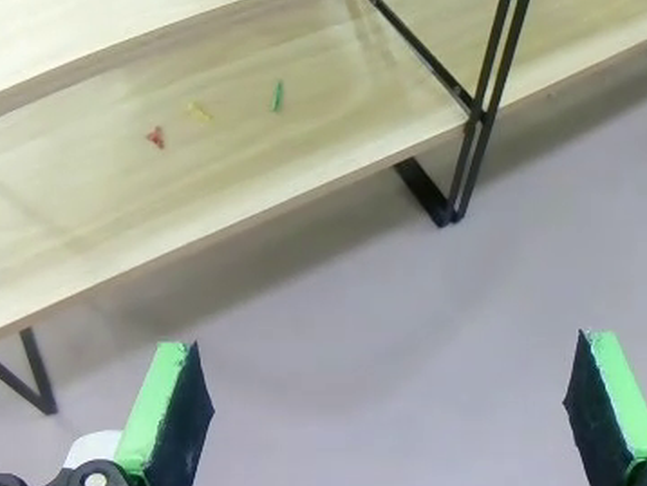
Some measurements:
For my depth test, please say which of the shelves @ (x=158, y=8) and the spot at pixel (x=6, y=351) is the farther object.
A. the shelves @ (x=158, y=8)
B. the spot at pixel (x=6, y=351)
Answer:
B
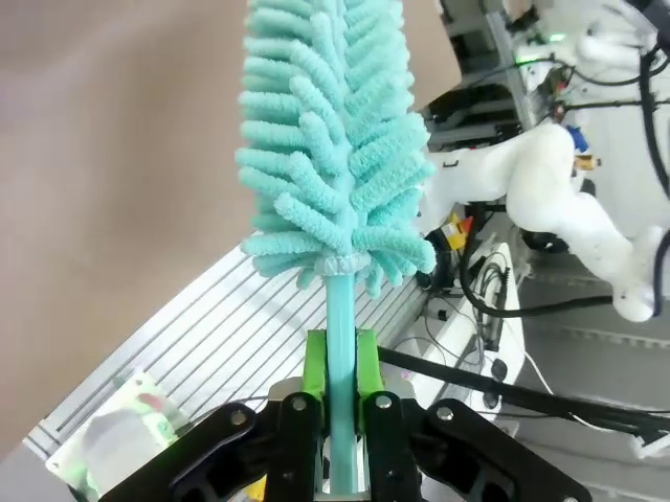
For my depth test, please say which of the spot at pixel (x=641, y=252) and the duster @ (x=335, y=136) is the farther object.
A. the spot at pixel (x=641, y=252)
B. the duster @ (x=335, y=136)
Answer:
A
